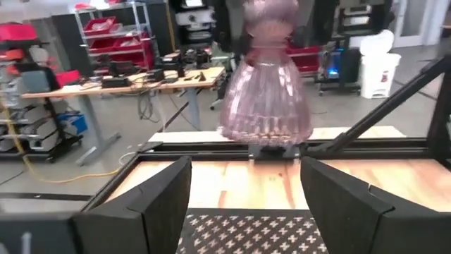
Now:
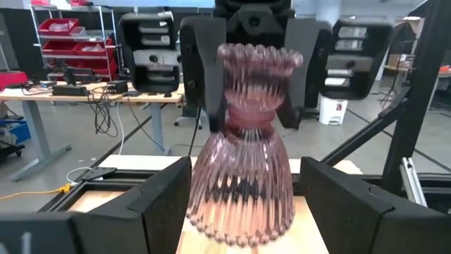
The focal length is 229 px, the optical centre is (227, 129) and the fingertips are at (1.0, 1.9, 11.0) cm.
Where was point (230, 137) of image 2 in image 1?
[253, 64]
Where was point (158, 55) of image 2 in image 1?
[195, 15]
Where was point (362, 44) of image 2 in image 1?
out of view
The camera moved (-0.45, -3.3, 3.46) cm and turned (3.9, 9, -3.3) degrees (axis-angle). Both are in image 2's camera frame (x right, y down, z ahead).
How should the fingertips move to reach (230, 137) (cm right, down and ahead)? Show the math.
Match in image 1: (253, 64)
Lens distortion: small
Without the rotation = (253, 64) rotated by (-3.9, -9, 3.3) degrees = (220, 81)
Parallax in y = 81 - 137 = -56 px
Pixels from centre = 81 - 129 = -48 px
Depth = (focal length * move down - pixels from centre * move ahead) / parallax = (229 * (-3.3) - (-48) * 3.46) / (-56) = (-755.7 - (-166.08)) / (-56) = -589.62 / (-56) = 10.5 cm
Right of the camera = (x - centre x) * depth / focal length = (230 - 227) * 10.5 / 229 = 0.1 cm
Down from the camera = (y - centre y) * depth / focal length = (137 - 129) * 10.5 / 229 = 0.4 cm
From the fingertips = (right, down, depth) - fingertips = (0.1, 0.4, 10.5) - (1.0, 1.9, 11.0) = (-0.9, -1.5, -0.5) cm
Would the fingertips close on that exact spot? maybe
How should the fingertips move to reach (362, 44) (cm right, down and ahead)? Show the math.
Match in image 1: out of view, so can't triangulate
Depth by eye: about 16.2 cm
Right of the camera: about 9.7 cm
Down from the camera: about -6.0 cm
From the fingertips = (right, down, depth) - fingertips = (9.7, -6.0, 16.2) - (1.0, 1.9, 11.0) = (8.7, -7.9, 5.2) cm
Would the fingertips close on that exact spot? no
